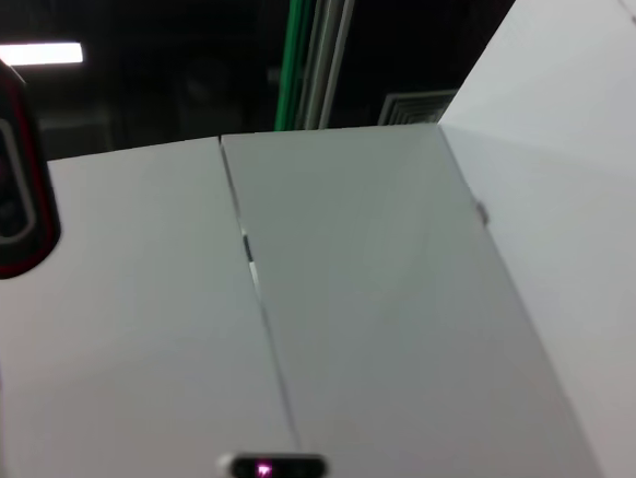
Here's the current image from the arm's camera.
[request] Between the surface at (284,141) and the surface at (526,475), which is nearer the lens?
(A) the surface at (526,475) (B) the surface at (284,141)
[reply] A
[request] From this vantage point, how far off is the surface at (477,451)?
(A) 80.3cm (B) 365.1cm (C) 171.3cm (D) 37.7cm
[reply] A
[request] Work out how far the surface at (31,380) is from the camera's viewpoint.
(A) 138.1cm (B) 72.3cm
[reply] B
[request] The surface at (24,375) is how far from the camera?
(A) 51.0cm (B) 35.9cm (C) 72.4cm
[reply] C
